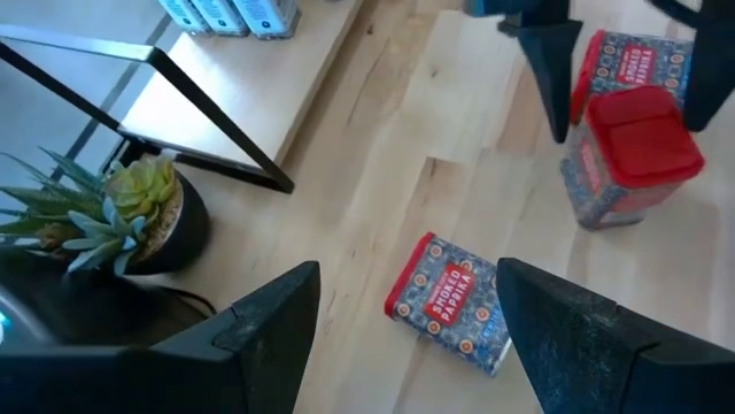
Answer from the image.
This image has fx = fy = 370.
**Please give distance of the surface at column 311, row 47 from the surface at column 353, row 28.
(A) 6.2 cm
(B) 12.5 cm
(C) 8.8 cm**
(C)

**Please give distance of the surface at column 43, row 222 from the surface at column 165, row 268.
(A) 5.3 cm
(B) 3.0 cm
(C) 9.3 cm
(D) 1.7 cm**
(C)

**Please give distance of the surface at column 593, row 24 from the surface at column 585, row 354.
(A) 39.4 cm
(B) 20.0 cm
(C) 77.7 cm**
(A)

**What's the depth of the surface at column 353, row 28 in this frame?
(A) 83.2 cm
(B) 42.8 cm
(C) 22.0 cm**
(B)

